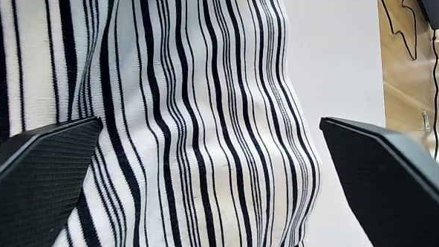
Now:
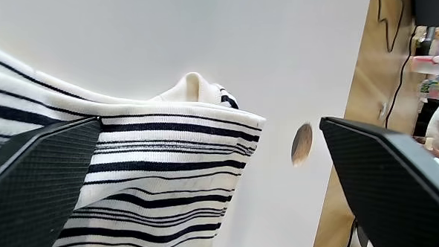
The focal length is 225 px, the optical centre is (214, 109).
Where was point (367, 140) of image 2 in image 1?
on the gripper
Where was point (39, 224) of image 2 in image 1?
on the gripper
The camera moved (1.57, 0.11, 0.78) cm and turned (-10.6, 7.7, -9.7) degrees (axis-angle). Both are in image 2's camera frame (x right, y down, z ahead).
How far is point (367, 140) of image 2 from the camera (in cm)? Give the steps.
Match in image 1: it moves with the camera, so can't triangulate
Depth ≈ 6.8 cm
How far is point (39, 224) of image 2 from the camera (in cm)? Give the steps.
Match in image 1: it moves with the camera, so can't triangulate
Depth ≈ 6.3 cm
